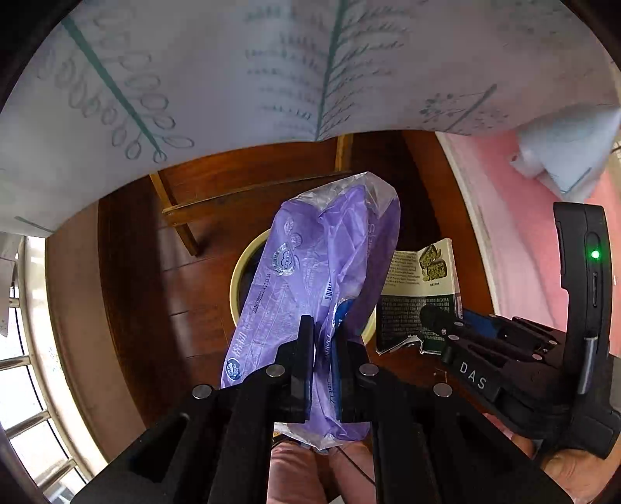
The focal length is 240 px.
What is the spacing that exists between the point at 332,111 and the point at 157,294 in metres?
0.654

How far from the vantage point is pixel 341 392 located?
0.226 ft

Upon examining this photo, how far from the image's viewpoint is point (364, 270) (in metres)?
0.100

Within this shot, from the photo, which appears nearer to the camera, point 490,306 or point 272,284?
point 272,284

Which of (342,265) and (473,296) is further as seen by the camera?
(473,296)

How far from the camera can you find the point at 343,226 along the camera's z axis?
0.372ft

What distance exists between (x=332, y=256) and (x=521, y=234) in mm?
372

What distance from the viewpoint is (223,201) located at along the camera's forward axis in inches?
17.40

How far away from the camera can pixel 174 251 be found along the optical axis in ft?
1.886

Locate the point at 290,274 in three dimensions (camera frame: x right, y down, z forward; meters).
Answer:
(-0.016, 0.005, 0.128)

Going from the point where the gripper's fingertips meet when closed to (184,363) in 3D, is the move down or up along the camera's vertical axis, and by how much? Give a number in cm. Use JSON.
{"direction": "down", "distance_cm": 23.6}

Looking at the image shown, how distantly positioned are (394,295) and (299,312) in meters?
0.090

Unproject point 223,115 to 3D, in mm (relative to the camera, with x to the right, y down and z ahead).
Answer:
(-46, -72, 92)

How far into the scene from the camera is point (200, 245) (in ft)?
1.930

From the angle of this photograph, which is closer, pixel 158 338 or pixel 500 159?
pixel 500 159

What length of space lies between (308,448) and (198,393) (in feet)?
1.671

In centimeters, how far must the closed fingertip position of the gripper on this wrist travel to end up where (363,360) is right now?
4.9

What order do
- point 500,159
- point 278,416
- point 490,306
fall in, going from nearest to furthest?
point 278,416 < point 500,159 < point 490,306

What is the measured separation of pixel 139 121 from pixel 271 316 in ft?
0.396

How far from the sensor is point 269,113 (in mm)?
101

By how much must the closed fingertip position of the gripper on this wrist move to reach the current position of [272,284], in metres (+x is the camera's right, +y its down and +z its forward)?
(-0.026, -0.024, 0.000)

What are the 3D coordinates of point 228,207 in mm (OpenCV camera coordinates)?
(-189, -119, 461)

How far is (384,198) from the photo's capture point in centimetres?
12.0

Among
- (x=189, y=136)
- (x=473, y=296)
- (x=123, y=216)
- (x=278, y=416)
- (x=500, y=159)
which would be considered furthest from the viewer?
(x=123, y=216)

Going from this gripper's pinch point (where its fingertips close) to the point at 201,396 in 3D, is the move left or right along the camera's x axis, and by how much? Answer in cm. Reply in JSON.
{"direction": "left", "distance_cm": 3.6}

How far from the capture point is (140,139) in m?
0.082

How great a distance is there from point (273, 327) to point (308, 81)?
0.122 metres
